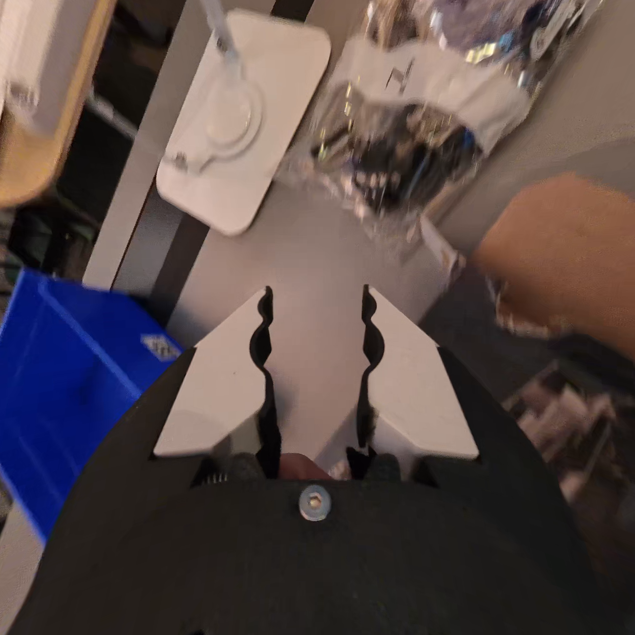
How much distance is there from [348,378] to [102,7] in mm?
305

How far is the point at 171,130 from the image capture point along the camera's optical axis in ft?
1.12

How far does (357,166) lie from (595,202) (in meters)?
0.16

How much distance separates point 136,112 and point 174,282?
1.57m

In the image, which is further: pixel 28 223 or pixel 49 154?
pixel 28 223

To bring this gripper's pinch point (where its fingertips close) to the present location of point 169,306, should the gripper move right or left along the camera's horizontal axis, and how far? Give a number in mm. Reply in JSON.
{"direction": "left", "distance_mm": 190}

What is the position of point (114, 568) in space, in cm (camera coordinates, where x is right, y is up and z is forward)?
(-3.2, -3.9, 4.2)

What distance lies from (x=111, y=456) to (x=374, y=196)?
22.8 cm

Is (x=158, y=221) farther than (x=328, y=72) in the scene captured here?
Yes

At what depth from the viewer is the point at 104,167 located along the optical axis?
1.41 m

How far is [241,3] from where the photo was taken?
30.5 cm

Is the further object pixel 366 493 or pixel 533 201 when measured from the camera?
pixel 533 201

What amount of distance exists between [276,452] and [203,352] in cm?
23.1

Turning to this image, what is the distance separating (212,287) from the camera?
0.32 m

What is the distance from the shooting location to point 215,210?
0.31 m

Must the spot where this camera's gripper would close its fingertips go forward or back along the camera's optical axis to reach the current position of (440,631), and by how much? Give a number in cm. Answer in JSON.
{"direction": "back", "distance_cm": 11.5}

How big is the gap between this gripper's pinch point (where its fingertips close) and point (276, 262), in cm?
15.1

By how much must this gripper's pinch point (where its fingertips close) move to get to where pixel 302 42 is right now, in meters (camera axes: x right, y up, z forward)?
(-0.016, 0.268, 0.123)

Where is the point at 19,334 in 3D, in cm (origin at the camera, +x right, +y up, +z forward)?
(-34.2, -2.0, 30.6)

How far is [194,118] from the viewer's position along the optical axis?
321 mm

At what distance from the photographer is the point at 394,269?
247mm

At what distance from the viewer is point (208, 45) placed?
0.32 metres

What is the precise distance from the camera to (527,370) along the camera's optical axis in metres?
0.15

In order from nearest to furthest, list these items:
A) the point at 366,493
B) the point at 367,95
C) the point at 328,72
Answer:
the point at 366,493 → the point at 367,95 → the point at 328,72

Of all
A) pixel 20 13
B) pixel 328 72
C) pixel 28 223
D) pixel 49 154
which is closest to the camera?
pixel 20 13

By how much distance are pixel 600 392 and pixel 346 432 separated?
0.19 meters

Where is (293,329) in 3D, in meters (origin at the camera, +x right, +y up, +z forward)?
(-0.025, -0.013, 0.282)
